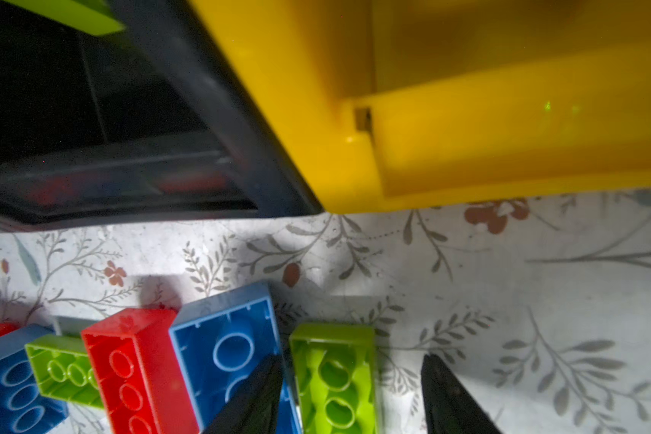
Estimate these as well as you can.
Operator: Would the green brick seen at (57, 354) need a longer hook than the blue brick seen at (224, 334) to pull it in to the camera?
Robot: Yes.
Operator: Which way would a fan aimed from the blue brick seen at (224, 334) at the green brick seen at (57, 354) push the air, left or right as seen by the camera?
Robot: Left.
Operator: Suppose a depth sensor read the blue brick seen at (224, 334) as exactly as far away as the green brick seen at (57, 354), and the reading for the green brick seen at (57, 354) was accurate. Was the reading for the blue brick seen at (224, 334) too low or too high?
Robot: Too high.
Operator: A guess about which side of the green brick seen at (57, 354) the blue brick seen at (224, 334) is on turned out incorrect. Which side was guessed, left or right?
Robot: Left.
